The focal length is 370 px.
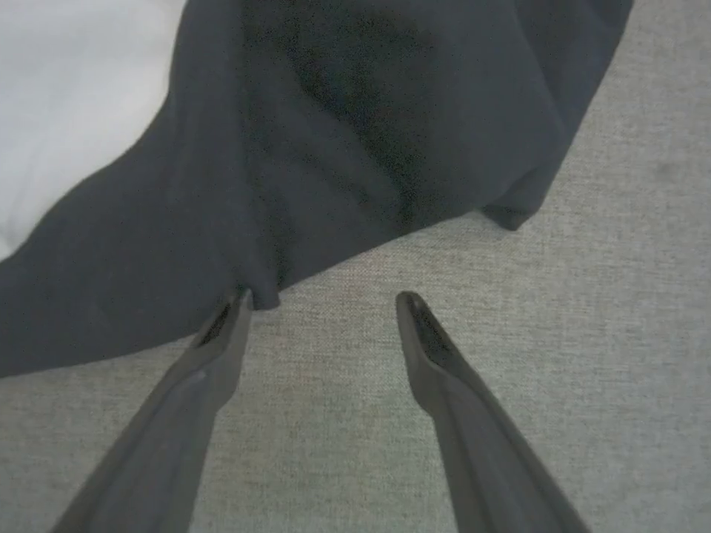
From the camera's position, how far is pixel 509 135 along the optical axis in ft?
0.35

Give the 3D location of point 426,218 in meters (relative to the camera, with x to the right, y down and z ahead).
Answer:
(0.021, -0.015, 0.114)

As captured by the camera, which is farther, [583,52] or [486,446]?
[583,52]

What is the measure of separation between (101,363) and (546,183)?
0.16m

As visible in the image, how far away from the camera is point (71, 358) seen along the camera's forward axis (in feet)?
0.32

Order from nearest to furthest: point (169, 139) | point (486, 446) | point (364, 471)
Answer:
point (486, 446)
point (169, 139)
point (364, 471)

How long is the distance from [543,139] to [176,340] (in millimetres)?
122

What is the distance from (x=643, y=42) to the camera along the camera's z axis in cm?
13.9

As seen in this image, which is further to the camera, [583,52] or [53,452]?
[583,52]

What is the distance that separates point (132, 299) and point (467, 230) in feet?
0.36

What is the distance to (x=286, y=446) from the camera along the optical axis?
119 mm

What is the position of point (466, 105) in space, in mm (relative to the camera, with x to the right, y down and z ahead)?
(30, -43, 102)

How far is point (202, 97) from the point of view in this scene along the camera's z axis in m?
0.10

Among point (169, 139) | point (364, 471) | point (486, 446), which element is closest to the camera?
point (486, 446)

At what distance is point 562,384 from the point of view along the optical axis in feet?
0.43

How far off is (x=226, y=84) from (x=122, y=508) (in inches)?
3.91

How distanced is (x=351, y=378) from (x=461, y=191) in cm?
6.8

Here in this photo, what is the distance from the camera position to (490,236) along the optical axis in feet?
0.43

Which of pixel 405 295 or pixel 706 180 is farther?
pixel 706 180

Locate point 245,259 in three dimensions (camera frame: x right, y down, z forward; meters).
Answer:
(-0.031, -0.002, 0.102)

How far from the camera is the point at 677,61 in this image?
141 millimetres

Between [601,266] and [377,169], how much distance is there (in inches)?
3.35

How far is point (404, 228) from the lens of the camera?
4.69 inches
